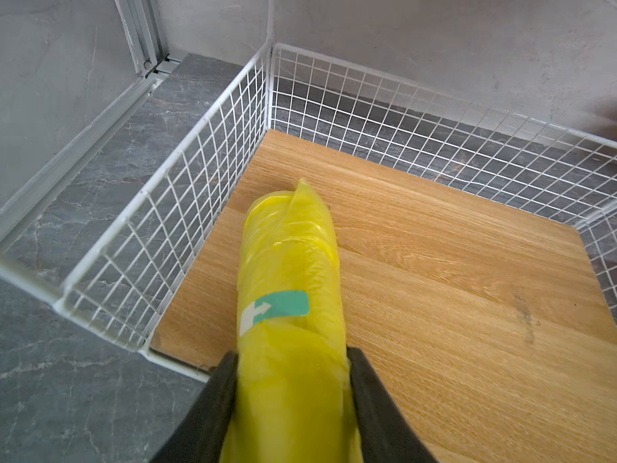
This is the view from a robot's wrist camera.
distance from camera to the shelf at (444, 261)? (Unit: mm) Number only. 198
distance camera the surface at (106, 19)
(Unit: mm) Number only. 271
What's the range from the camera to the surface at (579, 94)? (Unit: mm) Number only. 322
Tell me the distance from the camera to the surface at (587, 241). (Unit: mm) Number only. 247
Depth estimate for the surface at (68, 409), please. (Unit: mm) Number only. 124
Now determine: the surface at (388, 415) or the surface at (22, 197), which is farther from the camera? surface at (22, 197)
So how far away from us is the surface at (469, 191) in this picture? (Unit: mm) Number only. 258
